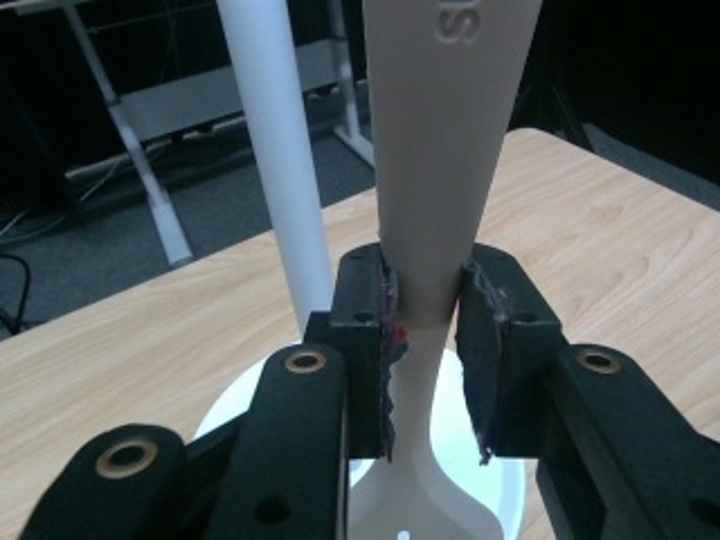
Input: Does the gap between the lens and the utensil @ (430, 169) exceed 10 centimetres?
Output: nope
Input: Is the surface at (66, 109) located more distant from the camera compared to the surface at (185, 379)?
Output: yep
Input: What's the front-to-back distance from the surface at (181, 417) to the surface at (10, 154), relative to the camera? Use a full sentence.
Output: Along the optical axis, the surface at (10, 154) is offset behind the surface at (181, 417) by 114.4 centimetres.
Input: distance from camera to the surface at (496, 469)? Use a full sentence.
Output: As far as I can tell, the surface at (496, 469) is 28.2 centimetres from the camera.
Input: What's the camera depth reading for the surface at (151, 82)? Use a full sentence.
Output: Along the camera's viewing axis, the surface at (151, 82) is 147.2 centimetres out.
